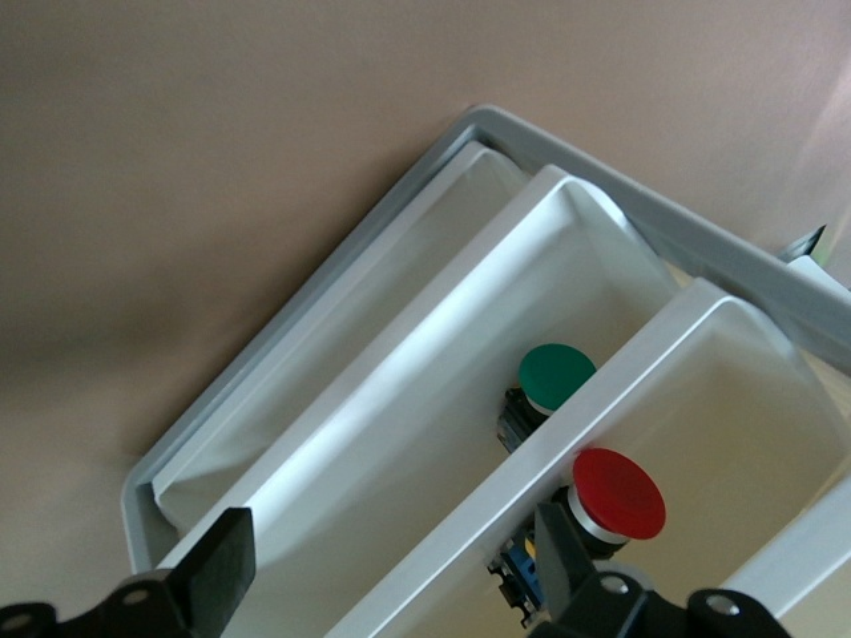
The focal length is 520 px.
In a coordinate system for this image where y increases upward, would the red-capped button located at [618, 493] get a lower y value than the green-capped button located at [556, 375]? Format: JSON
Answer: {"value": "yes"}
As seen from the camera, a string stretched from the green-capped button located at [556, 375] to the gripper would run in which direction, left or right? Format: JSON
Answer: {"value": "left"}
